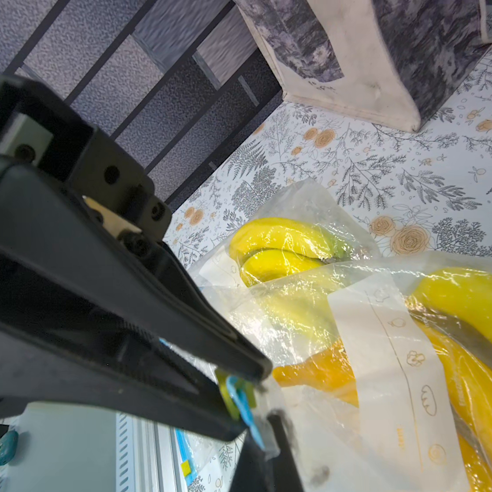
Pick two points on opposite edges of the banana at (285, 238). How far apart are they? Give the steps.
True size ≈ 13.0 cm
Opposite edges: (230, 243), (334, 235)
Apparent size = √((334 - 230)² + (243 - 235)²) = 104 px
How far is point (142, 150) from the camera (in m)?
0.674
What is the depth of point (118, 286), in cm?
7.7
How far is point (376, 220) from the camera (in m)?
0.382
